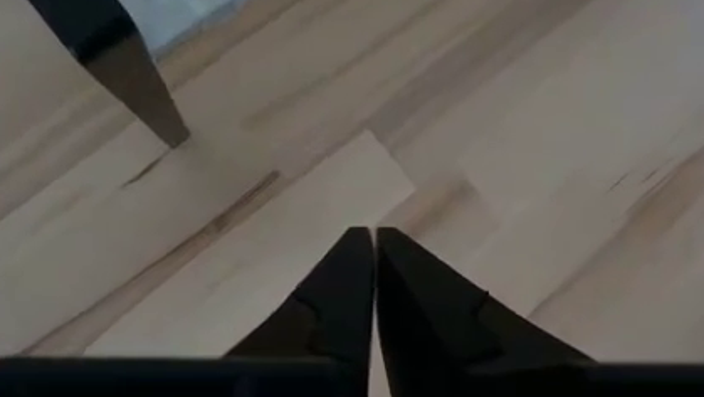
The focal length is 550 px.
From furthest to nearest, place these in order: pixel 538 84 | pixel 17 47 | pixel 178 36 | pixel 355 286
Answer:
pixel 538 84, pixel 17 47, pixel 178 36, pixel 355 286

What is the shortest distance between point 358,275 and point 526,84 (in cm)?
24.9

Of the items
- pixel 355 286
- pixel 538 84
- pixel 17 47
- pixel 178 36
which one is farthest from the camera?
pixel 538 84

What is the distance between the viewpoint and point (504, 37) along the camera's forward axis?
299 millimetres

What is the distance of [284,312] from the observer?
7.2 cm

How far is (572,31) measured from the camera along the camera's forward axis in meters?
0.31

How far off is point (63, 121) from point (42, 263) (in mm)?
66

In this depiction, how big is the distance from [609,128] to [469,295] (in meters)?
0.28

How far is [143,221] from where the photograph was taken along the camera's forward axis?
0.26 meters

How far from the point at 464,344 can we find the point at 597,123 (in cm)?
28.5

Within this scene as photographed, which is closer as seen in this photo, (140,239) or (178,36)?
(178,36)

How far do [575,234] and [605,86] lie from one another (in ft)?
0.28

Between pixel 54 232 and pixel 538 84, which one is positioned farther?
pixel 538 84

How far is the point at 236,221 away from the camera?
0.872 ft

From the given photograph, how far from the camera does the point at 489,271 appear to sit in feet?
0.98

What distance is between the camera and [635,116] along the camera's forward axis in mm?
318

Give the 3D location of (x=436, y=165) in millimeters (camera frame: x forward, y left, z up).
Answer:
(290, -44, 18)

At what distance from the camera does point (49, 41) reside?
0.24m

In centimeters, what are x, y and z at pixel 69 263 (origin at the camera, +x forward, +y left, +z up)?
(24.8, 13.1, -3.0)

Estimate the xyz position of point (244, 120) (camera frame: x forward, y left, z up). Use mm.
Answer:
(266, 53, 39)

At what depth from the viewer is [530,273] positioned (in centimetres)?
30.3

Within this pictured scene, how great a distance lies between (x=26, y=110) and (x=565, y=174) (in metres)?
0.28

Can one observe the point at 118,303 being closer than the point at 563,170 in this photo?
Yes
